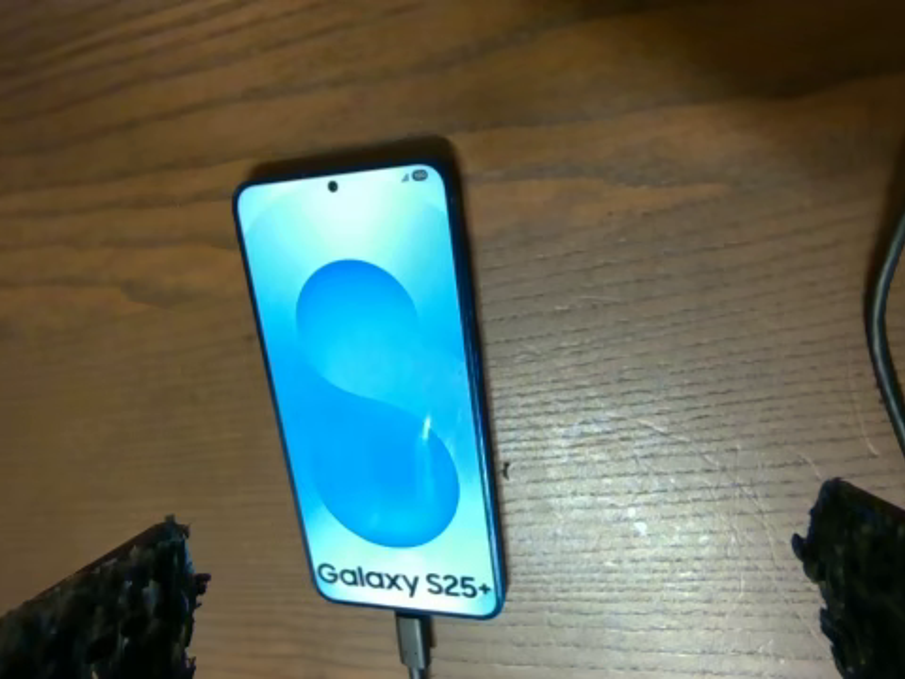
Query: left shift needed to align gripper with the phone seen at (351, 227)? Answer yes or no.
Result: yes
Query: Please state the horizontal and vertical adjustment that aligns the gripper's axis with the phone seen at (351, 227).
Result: You'd move 38 millimeters to the left and 25 millimeters up.
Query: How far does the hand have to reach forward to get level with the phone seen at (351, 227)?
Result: 109 millimeters from the fingertips.
